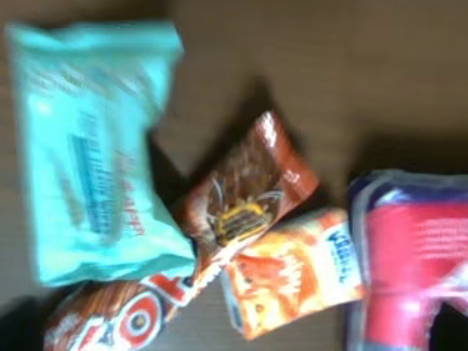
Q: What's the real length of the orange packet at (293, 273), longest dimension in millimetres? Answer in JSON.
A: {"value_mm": 73}
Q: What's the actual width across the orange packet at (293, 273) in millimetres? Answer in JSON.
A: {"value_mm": 51}
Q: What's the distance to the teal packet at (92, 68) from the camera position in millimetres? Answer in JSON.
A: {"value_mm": 219}
